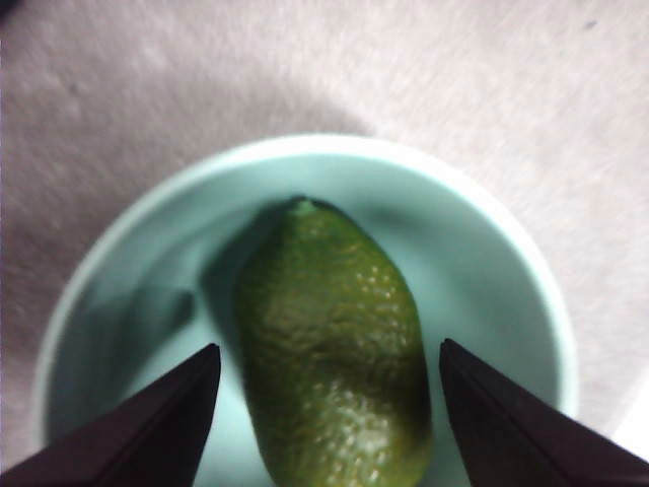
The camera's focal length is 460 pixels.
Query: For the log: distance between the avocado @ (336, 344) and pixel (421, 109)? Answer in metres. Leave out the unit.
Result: 0.097
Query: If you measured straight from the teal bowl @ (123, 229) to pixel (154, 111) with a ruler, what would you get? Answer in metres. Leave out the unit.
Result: 0.065
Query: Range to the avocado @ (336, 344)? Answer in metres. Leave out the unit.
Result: 0.106
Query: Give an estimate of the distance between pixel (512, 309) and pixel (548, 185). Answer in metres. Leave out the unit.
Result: 0.073
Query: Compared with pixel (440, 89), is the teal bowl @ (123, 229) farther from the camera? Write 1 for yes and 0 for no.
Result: 0
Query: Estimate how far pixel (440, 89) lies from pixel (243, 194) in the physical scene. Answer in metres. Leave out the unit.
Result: 0.089
